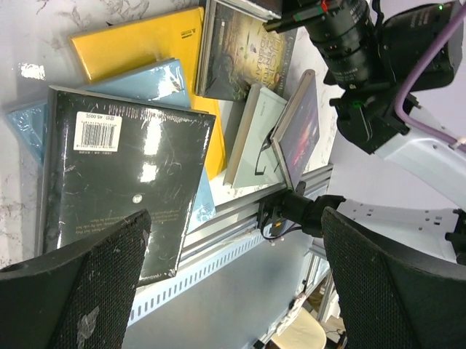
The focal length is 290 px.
In the camera image, which side of the black book at [124, 156] is the hand on: right or left? Answer: right
To back the gripper away from the yellow book at [112, 51] along the image's horizontal axis, should it move left or right? Answer: right
Looking at the frame, which way is the blue book at [157, 83] from the black book at [124, 156], up or down? Answer: up
The black book at [124, 156] stays where it is. Does the yellow book at [112, 51] need to move up or down in the image to get there? Answer: down
Would moving right or moving left take the gripper toward the blue book at [157, 83]? Answer: left
